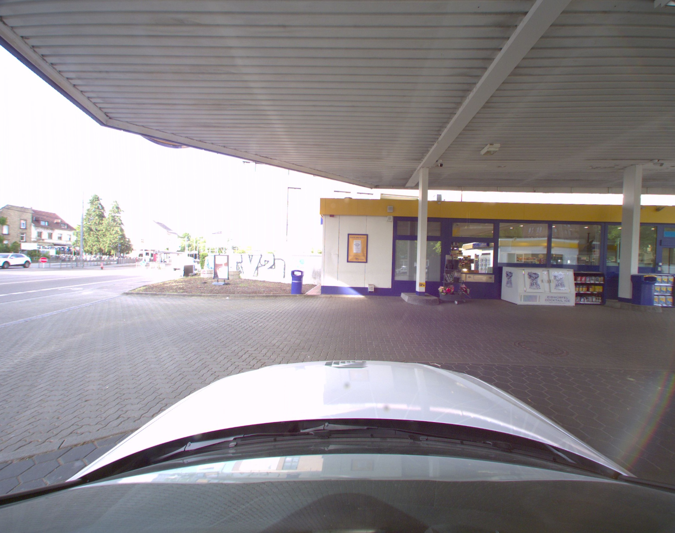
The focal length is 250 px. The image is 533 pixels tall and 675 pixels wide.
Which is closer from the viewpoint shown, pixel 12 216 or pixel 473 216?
pixel 473 216

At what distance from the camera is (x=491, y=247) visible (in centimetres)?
956

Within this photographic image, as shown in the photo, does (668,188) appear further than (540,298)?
Yes

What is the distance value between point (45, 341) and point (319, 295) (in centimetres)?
663

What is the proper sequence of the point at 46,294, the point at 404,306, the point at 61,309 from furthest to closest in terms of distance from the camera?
the point at 46,294, the point at 61,309, the point at 404,306

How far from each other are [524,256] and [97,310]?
18632 millimetres

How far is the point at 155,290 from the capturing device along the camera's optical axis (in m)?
11.4

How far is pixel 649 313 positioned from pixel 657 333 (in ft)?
8.44

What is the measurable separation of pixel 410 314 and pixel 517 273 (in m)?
4.44

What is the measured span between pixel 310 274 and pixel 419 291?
739cm

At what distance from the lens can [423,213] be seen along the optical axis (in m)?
8.37

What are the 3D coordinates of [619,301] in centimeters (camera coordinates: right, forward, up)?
(921, 839, -119)

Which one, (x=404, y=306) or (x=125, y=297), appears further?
(x=125, y=297)

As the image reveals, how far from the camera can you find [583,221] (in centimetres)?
908

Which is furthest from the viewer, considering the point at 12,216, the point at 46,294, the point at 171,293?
the point at 12,216

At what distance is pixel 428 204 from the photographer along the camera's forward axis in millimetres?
9174

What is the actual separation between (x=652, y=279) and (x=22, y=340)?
1733 centimetres

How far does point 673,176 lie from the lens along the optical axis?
9.16 metres

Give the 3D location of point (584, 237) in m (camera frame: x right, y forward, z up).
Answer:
(13.09, 13.66, 1.45)

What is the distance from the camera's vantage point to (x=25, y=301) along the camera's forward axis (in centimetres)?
968

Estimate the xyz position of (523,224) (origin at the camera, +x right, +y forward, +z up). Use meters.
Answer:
(7.14, 9.93, 1.58)

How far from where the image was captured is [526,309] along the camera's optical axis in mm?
7594

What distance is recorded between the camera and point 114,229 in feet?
207
